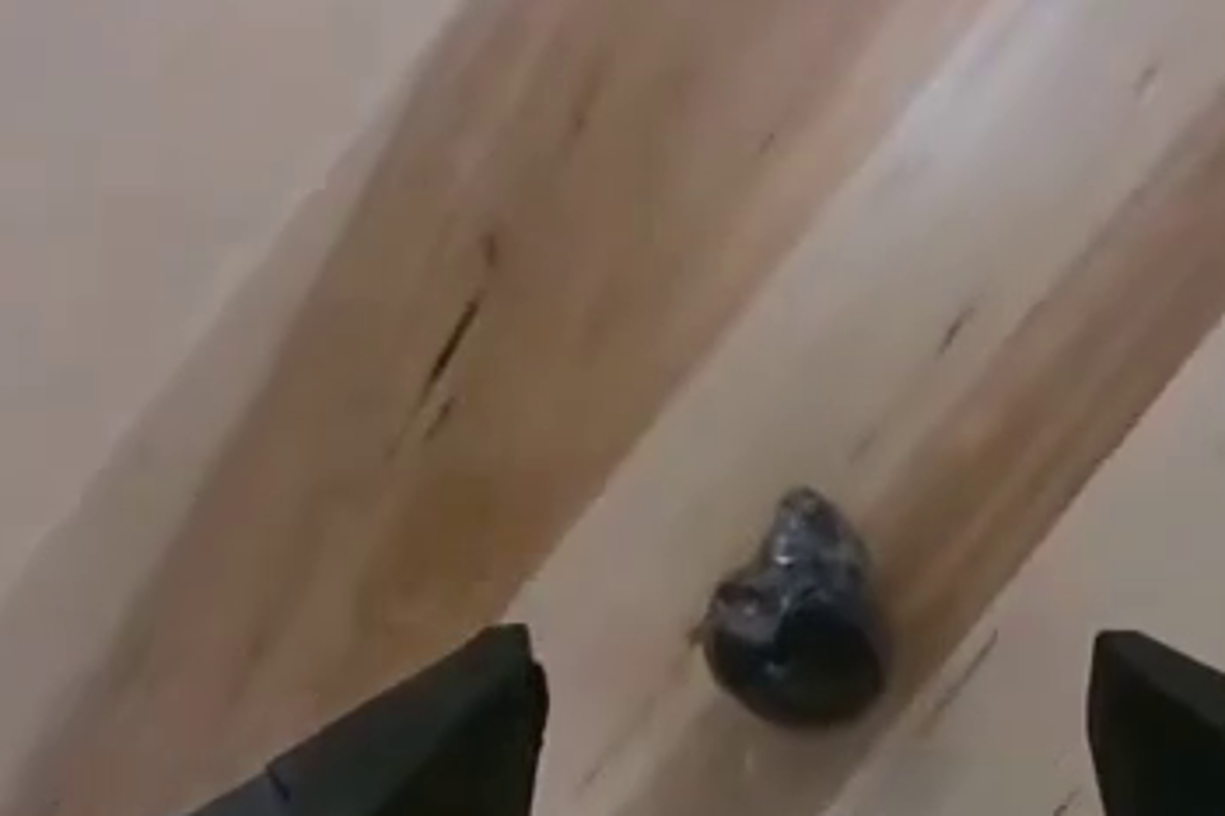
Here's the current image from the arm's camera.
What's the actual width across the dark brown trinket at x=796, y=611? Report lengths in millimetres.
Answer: 20 millimeters.
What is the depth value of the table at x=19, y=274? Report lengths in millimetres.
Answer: 120 millimeters.
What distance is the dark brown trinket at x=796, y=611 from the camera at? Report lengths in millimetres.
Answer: 123 millimeters.
